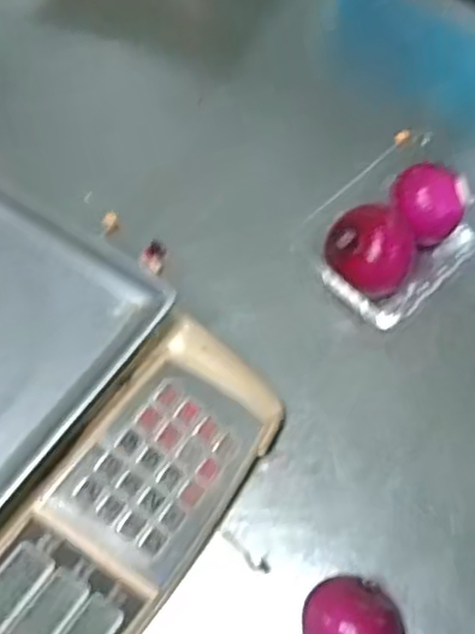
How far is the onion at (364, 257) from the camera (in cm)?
63.6
